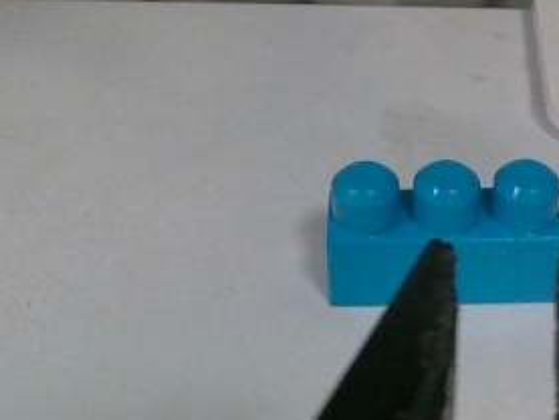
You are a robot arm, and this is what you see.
Prompt: What's the distance from my viewpoint to point 83,322? A rough figure will do.
Response: 358 mm

Prompt: What's the distance from my viewpoint to point 162,186? A rough figure will do.
Response: 419 mm

Prompt: What's the distance from my viewpoint to point 49,33? A rough figure will do.
Response: 553 mm

Prompt: What's the distance from my viewpoint to point 95,219? A rough figure will do.
Response: 406 mm

